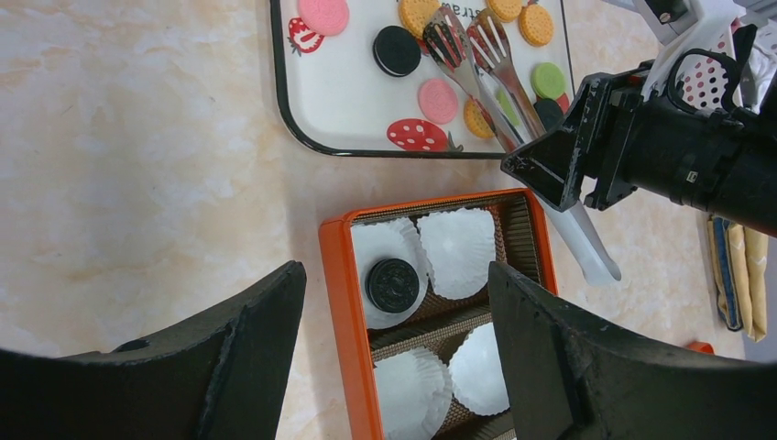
To bring the tool in line with the orange compartmented box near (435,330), nudge it right.
To reach the strawberry-printed tray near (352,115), the hand has to go left.
The distance from the fingertips to the orange cookie near (535,20) is 43.4 cm.
Projected onto the approach axis, the distance from the fingertips to the strawberry-printed tray comes to 21.4 cm.
